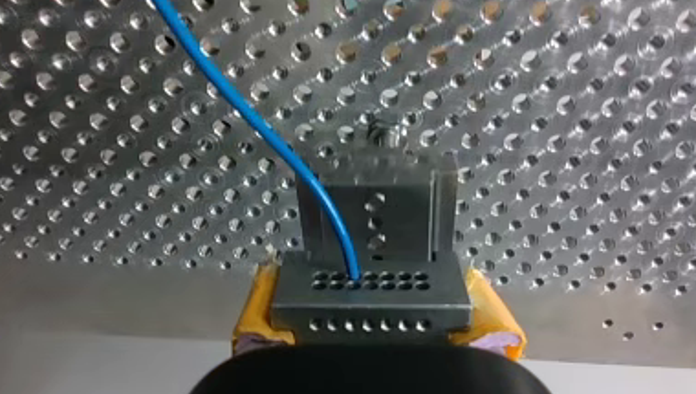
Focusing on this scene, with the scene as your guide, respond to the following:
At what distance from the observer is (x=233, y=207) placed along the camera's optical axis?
29.9 centimetres

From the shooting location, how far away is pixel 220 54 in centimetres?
24.9

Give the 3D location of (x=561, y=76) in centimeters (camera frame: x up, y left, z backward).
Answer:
(5.3, -9.4, -24.3)

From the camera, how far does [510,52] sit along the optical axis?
0.782ft

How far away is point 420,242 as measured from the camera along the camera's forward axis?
5.22 inches

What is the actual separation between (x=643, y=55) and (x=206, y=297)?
26.7 cm

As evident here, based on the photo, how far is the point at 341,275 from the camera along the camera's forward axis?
0.124m

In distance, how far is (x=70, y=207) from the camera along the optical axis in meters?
0.307

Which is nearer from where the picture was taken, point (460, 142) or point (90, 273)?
point (460, 142)

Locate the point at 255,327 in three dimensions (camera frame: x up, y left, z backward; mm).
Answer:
(-27, 19, -115)

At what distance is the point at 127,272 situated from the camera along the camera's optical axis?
1.090ft

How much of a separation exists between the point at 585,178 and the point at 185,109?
0.198 metres

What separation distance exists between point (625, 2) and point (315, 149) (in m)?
0.148

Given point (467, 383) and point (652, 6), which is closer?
point (467, 383)

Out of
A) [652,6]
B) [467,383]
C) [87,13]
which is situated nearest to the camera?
[467,383]

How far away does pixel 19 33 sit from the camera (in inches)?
9.91

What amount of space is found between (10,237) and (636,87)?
339mm
